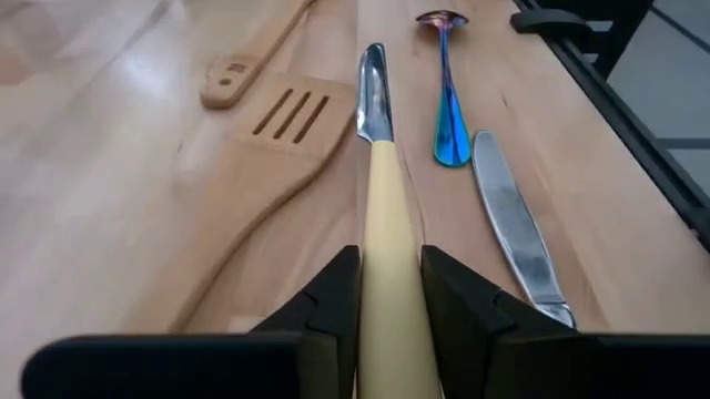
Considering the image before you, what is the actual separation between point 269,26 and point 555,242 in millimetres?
275

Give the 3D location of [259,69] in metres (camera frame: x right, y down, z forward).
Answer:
(-0.069, -0.093, 0.250)

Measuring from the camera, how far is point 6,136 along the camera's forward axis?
20.3 cm

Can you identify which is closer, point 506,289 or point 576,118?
point 506,289

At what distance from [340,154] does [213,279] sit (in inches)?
3.45

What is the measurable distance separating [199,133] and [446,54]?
17.1 cm

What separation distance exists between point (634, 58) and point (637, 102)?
47.8 centimetres

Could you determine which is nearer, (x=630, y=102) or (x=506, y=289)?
(x=506, y=289)

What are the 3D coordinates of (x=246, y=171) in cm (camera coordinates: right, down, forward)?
(-5.5, -1.6, 17.9)

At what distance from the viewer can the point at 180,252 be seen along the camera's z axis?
0.151 m

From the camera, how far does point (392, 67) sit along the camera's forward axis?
25.5 cm

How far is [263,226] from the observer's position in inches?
6.22

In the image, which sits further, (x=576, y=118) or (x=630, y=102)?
(x=630, y=102)

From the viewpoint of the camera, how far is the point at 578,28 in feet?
0.944

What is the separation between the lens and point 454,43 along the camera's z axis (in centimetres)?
28.0

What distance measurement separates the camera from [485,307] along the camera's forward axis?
6.7cm

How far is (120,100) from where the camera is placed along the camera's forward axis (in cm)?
22.8

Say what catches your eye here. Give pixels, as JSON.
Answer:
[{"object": "silver blade", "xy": [373, 77]}]
